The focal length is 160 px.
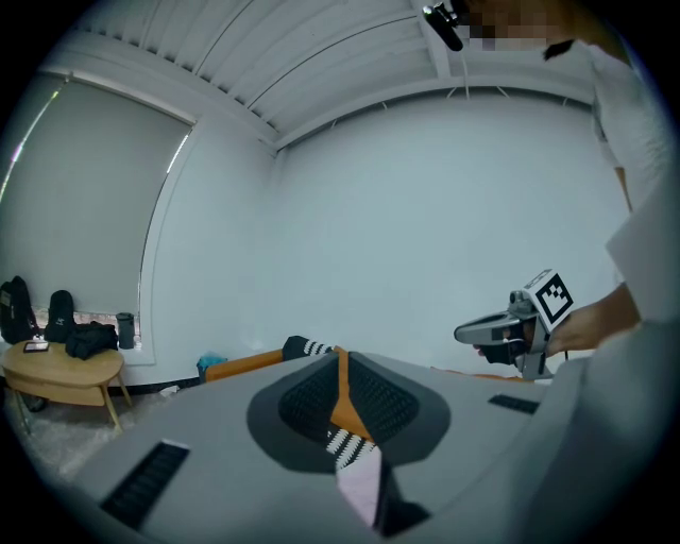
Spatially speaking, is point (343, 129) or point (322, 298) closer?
point (322, 298)

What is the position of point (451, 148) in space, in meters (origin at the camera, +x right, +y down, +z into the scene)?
(0.750, -0.841, 0.803)

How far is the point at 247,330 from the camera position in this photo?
1505 mm

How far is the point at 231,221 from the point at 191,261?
0.538 m

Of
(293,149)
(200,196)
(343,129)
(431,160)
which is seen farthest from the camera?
(293,149)

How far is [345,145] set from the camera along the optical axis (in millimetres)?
1262

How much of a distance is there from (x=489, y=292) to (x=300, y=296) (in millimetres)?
1236

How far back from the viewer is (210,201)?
117.5 centimetres

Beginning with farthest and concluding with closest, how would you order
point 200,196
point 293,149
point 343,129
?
1. point 293,149
2. point 343,129
3. point 200,196

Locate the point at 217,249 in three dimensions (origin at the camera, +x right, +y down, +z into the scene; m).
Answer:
(-1.142, -0.207, 1.265)

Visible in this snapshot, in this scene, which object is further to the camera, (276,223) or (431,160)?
(276,223)

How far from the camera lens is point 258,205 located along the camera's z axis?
1.617 m

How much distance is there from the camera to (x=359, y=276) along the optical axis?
1019mm

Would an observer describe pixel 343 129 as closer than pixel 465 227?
No

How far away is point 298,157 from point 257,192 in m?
0.613

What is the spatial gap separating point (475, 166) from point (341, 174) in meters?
0.989

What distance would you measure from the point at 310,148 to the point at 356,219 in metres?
1.169

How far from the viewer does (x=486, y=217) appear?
26.87 inches

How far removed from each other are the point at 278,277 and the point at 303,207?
67.9 centimetres

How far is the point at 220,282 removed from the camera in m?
1.300

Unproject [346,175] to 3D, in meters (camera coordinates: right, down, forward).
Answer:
(0.050, -0.783, 1.197)

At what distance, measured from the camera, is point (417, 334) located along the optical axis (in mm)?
788

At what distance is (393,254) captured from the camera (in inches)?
36.59
